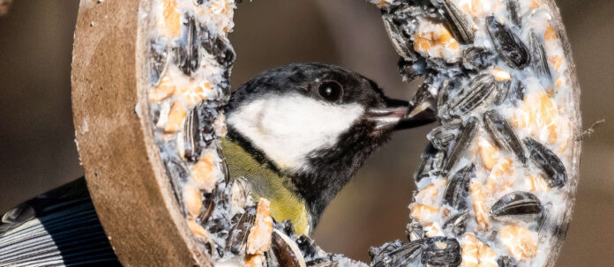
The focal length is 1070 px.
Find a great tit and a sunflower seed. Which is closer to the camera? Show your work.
Great tit: pixel (308, 136), depth ~ 19.9 cm
Sunflower seed: pixel (188, 47), depth ~ 14.9 cm
Compare the depths: 14.9 < 19.9
Answer: sunflower seed
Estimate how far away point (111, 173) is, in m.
0.146
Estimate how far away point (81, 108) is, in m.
0.149
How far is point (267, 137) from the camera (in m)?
0.199
